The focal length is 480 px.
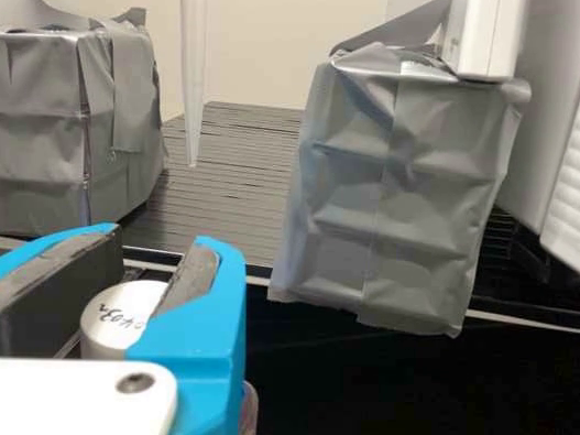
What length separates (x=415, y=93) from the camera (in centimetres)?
19.3

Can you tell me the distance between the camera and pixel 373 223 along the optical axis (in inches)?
8.64

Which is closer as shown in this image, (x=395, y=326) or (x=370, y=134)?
(x=370, y=134)

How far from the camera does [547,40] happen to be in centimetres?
22.2

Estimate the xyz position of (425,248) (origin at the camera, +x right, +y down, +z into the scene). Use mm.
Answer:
(62, 14, 219)

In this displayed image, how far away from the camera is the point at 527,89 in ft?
0.615

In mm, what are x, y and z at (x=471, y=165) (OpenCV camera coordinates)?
(76, -22, 201)

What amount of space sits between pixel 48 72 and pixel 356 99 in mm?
159

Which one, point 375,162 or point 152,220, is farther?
point 152,220

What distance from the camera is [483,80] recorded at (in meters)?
0.187

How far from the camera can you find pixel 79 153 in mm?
257

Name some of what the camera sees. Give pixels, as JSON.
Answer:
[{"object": "bottle cap", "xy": [127, 312]}]

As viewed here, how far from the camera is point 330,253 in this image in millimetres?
230

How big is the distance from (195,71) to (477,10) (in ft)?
0.377

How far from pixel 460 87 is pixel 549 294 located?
14.0cm

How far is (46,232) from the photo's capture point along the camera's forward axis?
0.277 metres

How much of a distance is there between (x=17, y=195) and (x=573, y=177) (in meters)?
0.279

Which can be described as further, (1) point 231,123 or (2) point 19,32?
(1) point 231,123
